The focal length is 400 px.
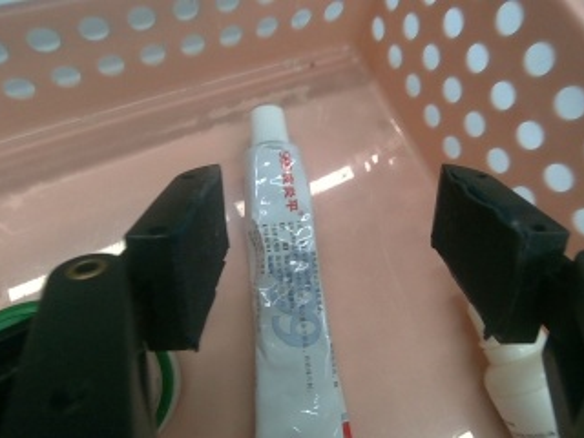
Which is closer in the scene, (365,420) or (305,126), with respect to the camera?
(365,420)

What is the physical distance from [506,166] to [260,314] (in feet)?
0.312

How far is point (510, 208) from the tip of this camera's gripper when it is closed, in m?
0.045

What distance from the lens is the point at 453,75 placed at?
0.135 meters

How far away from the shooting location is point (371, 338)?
0.468 ft

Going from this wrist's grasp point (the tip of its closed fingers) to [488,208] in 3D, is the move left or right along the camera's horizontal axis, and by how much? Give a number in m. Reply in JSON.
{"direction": "right", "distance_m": 0.032}

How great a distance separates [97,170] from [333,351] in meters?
0.109

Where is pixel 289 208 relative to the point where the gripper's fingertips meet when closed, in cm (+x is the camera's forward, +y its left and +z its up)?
(3.0, 1.1, -0.1)

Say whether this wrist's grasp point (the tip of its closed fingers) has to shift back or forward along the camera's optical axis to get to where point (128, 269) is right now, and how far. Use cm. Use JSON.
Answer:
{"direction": "back", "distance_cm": 3.3}

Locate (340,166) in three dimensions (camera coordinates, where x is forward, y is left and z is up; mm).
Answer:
(164, -20, 22)

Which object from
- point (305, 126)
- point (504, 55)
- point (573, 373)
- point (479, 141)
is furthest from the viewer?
point (305, 126)

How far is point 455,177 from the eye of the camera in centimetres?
9.6

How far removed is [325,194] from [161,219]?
90 mm

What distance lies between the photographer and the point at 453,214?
0.095 meters

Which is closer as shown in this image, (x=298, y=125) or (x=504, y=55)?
(x=504, y=55)

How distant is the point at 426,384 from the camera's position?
0.457 feet

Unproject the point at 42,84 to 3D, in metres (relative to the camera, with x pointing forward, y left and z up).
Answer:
(0.138, 0.085, 0.046)

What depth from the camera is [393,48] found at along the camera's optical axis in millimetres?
159

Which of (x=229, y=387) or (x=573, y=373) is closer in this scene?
(x=573, y=373)

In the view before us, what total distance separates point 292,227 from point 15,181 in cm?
10.3

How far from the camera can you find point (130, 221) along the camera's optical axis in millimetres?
148

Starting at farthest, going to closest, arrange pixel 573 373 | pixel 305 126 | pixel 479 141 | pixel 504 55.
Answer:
pixel 305 126
pixel 479 141
pixel 504 55
pixel 573 373

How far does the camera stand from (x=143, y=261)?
0.244 ft

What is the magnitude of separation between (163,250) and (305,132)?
0.351 feet

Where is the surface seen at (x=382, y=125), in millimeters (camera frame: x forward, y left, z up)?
(172, -40, 41)

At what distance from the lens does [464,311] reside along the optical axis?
149 mm

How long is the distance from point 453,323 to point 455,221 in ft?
0.225
